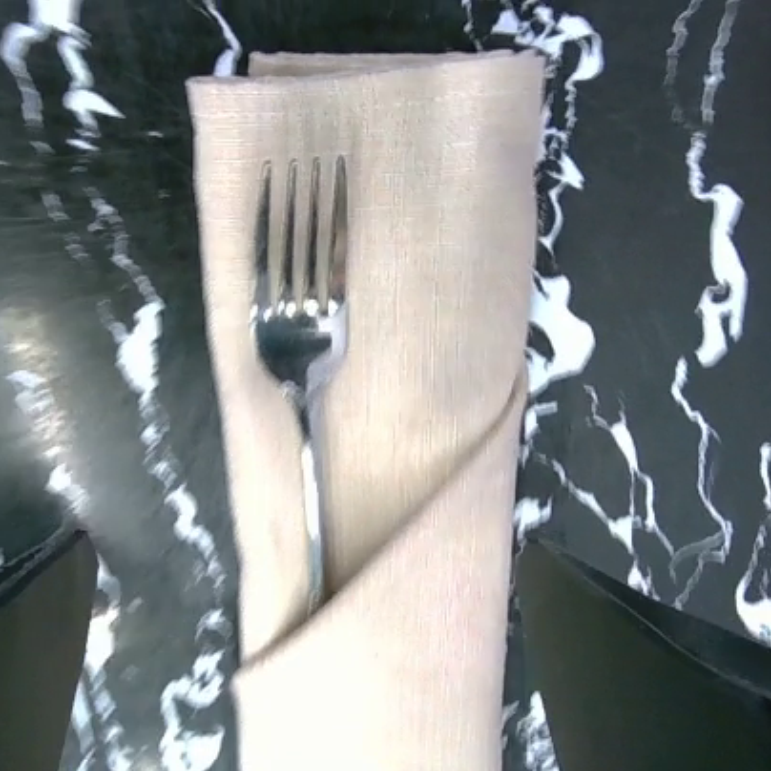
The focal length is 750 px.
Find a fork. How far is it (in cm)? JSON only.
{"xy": [298, 315], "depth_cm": 20.9}
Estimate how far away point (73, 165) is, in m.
0.21
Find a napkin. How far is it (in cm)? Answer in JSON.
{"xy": [367, 701], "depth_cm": 24.6}
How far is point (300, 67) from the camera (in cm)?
19.4
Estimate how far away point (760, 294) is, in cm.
22.5
